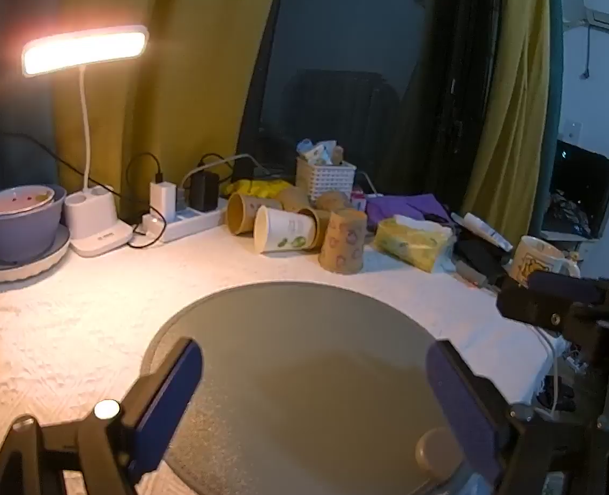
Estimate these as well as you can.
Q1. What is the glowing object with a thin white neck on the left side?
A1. It is a desk lamp.

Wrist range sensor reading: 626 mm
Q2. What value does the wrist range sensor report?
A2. 626 mm

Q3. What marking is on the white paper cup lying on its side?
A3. It has a green printed design on it.

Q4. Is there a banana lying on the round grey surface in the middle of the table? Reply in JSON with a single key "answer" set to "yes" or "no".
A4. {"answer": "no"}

Q5. Is the lit desk lamp at (86, 52) at a shallower depth than the brown paper cup at (342, 242)?
A5. yes

Q6. What's the depth to the round grey mat at (303, 394)?
A6. 26.5 centimeters

Q7. I want to know how far point (555, 224) is from the camera.
A7. 117.8 centimeters

